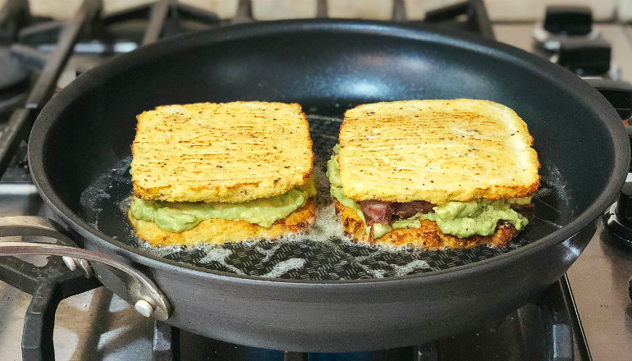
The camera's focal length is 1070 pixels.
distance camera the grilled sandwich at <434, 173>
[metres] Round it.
0.52 meters
